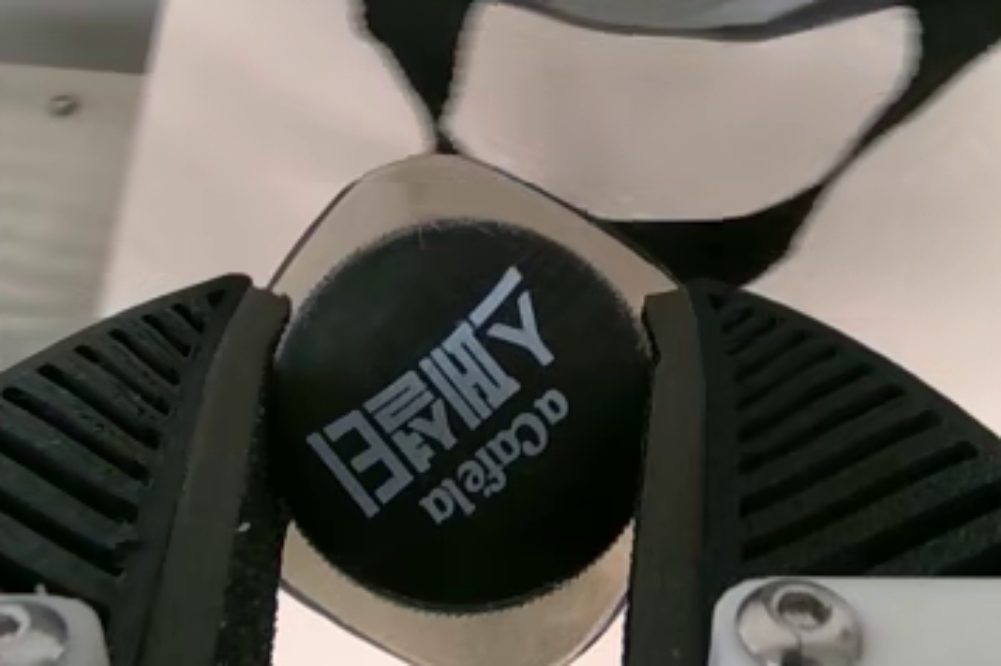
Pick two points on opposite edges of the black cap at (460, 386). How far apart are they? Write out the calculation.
True span ≈ 3.7 cm
Opposite edges: (436, 607), (479, 222)
Apparent span = √((479 − 436)² + (607 − 222)²) = 387 px
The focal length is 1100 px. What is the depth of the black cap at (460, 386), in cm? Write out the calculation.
Distance = focal length × true span / apparent span = 1100 × 3.7 / 387 = 10.5 cm
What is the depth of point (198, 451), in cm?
9.4
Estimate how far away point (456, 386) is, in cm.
10.5
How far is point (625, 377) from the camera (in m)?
0.107
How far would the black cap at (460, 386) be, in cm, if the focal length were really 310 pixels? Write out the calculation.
Distance = focal length × true span / apparent span = 310 × 3.7 / 387 = 3.0 cm
